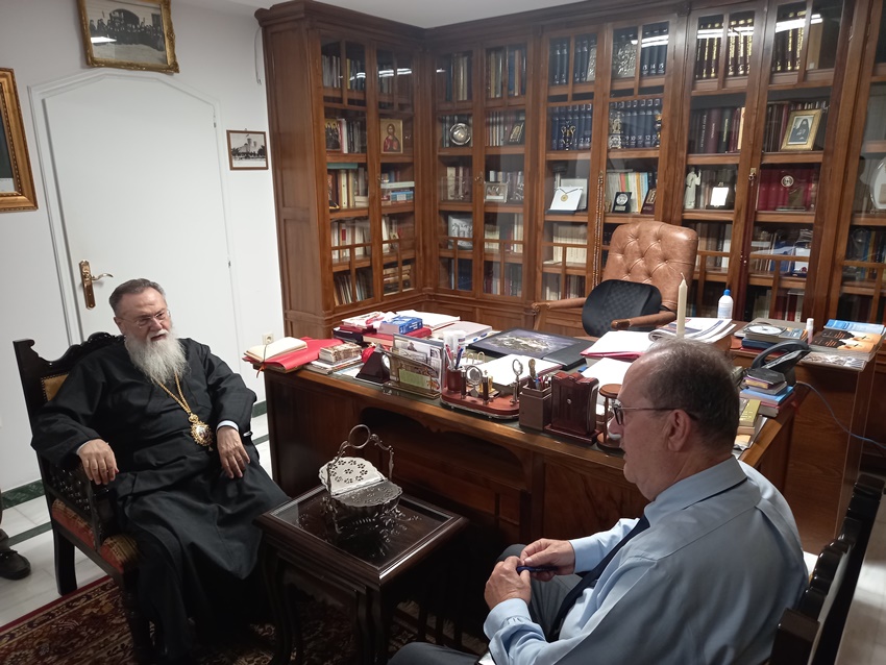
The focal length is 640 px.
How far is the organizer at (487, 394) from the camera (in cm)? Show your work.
Opposite edges: (441, 392), (519, 412)
Physical size across the line of sight ≈ 26.8 cm
Size in pixels = √((519 − 441)² + (412 − 392)²) = 81 px
Depth = focal length × physical size ÷ size in pixels = 640 × 26.8 ÷ 81 = 211.8 cm
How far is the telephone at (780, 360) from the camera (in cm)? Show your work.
Opposite edges: (807, 343), (788, 384)
Physical size across the line of sight ≈ 16.5 cm
Size in pixels = √((807 − 788)² + (384 − 343)²) = 45 px
Depth = focal length × physical size ÷ size in pixels = 640 × 16.5 ÷ 45 = 234.7 cm
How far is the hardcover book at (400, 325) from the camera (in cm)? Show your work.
Opposite edges: (378, 327), (422, 326)
Physical size across the line of sight ≈ 19.9 cm
Size in pixels = √((422 − 378)² + (327 − 326)²) = 44 px
Depth = focal length × physical size ÷ size in pixels = 640 × 19.9 ÷ 44 = 289.5 cm
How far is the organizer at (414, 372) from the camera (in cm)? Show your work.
Opposite edges: (388, 368), (440, 382)
Physical size across the line of sight ≈ 19.6 cm
Size in pixels = √((440 − 388)² + (382 − 368)²) = 54 px
Depth = focal length × physical size ÷ size in pixels = 640 × 19.6 ÷ 54 = 232.3 cm
